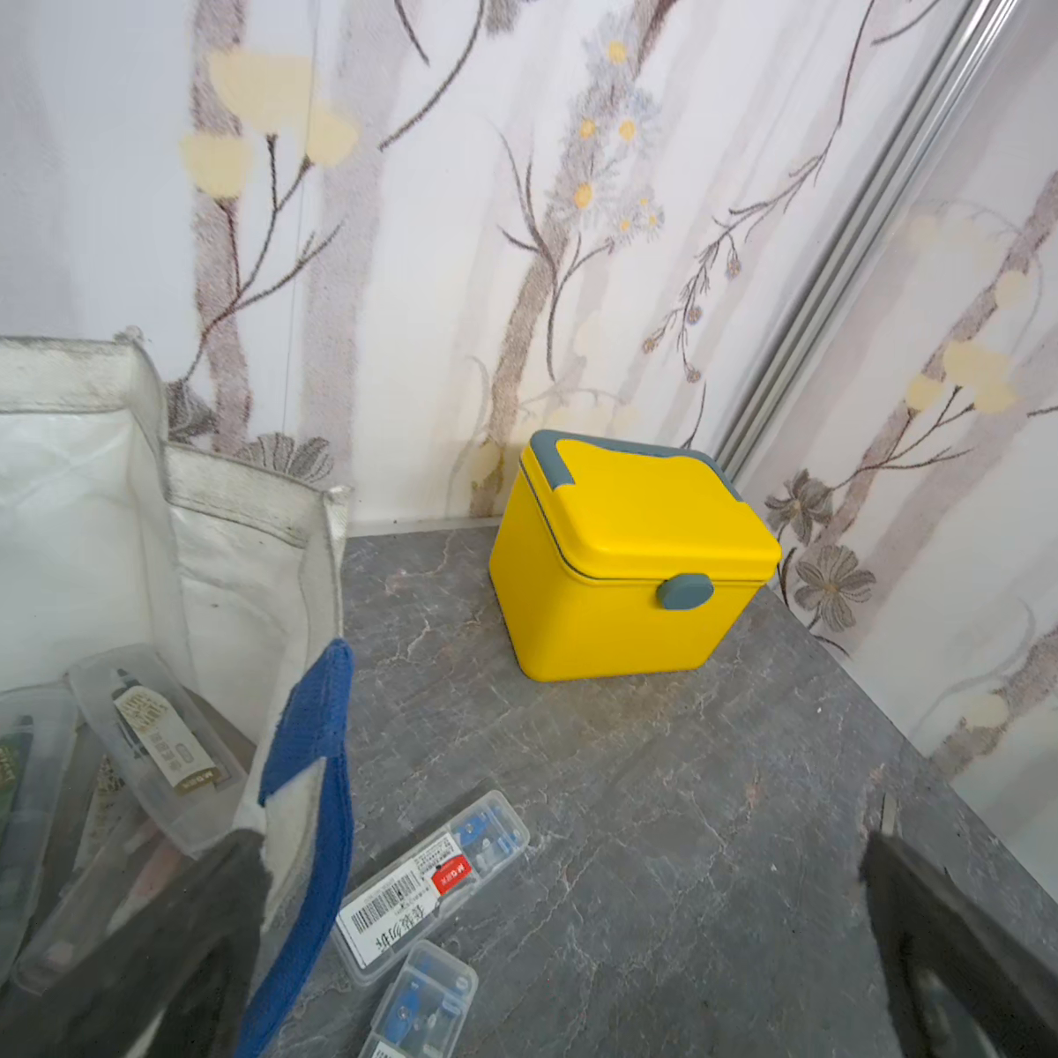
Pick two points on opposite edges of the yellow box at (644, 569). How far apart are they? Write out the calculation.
Actual size: about 23.4 cm
Opposite edges: (493, 547), (759, 586)
Size in pixels = sqrt((759 - 493)^2 + (586 - 547)^2) = 269 px
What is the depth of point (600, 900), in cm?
38.5
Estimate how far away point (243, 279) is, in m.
0.417
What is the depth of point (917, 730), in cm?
68.3
